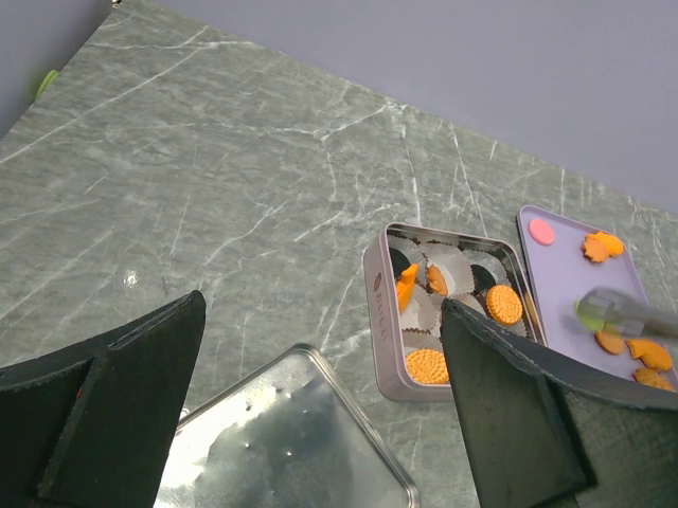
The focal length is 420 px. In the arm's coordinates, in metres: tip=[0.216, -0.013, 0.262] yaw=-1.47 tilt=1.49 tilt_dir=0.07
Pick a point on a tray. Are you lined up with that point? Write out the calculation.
Tray: at (286, 439)
Going straight down, the gripper lands at: (222, 435)
Error right in the picture ≈ 0.055 m
Error up in the picture ≈ 0.000 m
Picture right, in the arm's axes = (cos(yaw), sin(yaw)) = (cos(-1.47), sin(-1.47)) = (0.101, -0.995)
Picture up, in the arm's axes = (-sin(yaw), cos(yaw)) = (0.995, 0.101)
Move = error right × picture right + error up × picture up = 0.055 × (0.101, -0.995) + 0.000 × (0.995, 0.101) = (0.006, -0.055) m
Goal = tip + move = (0.216, -0.013) + (0.006, -0.055) = (0.222, -0.068) m
Length of the move = √(0.006² + (-0.055)²) = 0.055 m
Lined up (within 0.02 m)? 0.055 ≥ 0.02, so no
